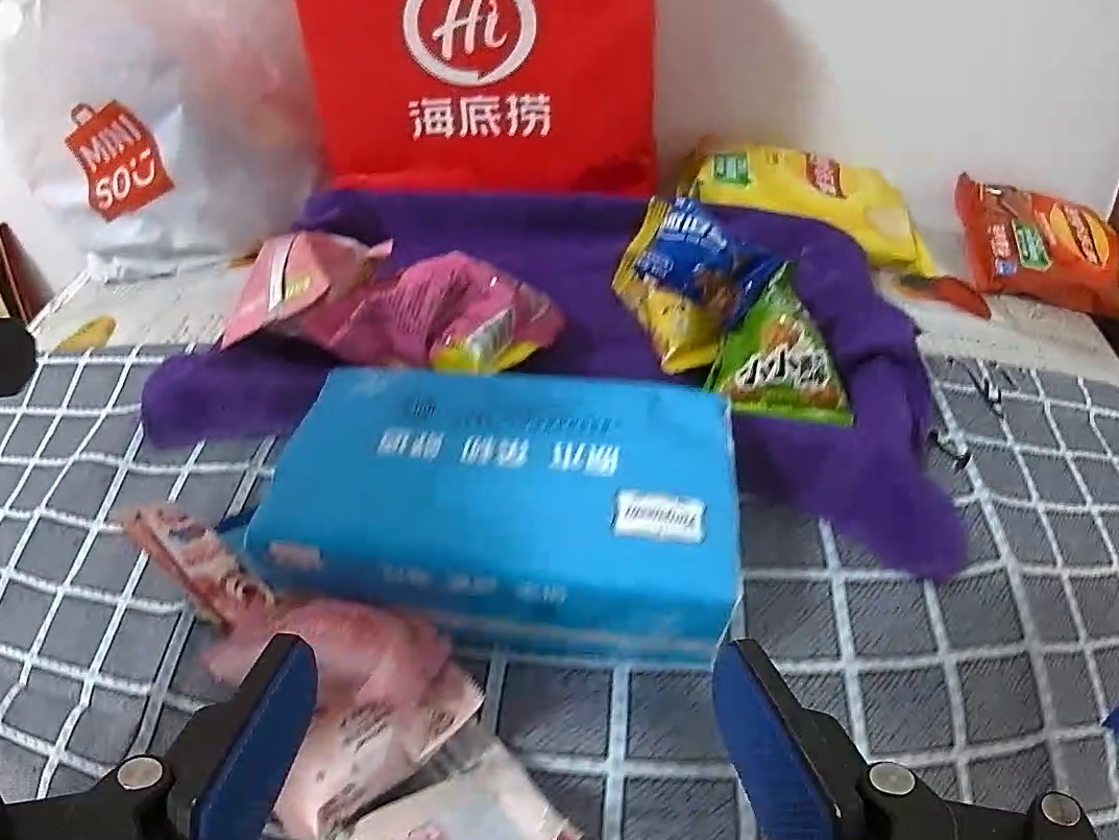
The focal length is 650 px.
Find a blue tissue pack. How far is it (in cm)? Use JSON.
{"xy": [538, 513], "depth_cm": 19.0}
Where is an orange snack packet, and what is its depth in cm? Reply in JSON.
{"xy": [1036, 245], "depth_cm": 34.9}
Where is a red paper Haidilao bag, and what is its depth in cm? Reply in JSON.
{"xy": [475, 0], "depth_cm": 31.0}
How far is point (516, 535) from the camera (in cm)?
18.7
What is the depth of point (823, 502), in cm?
24.4
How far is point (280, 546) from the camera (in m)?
0.195
